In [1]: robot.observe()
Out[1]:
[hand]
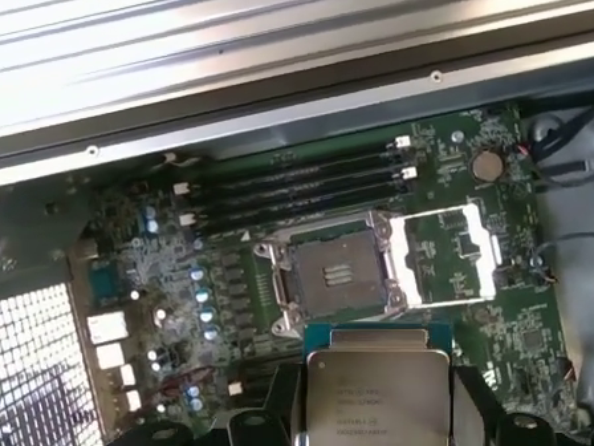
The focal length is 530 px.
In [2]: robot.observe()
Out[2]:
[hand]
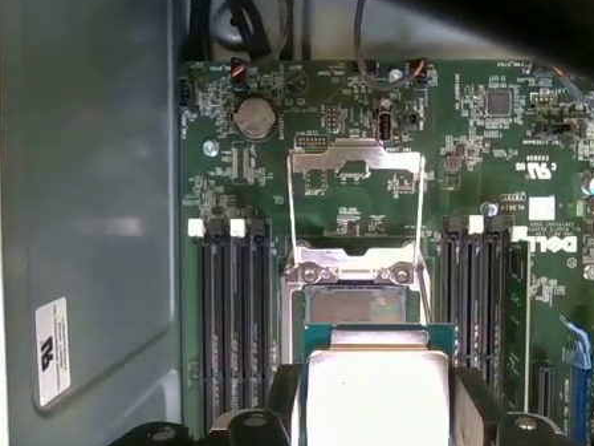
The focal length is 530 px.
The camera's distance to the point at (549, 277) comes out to 26 centimetres.
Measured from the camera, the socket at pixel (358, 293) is 26 centimetres away.
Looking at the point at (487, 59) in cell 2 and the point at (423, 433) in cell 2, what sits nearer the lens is the point at (423, 433) in cell 2.
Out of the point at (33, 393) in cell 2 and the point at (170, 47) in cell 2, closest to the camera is the point at (33, 393) in cell 2.
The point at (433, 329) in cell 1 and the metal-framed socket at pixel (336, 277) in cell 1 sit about 19 centimetres from each other.
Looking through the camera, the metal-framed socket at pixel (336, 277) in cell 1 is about 35 centimetres away.
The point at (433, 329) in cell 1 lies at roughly 17 centimetres from the camera.
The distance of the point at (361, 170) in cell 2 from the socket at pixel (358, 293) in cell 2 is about 6 centimetres.
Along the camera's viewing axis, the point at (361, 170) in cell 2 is 26 centimetres out.
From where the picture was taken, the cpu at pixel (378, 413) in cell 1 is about 15 centimetres away.
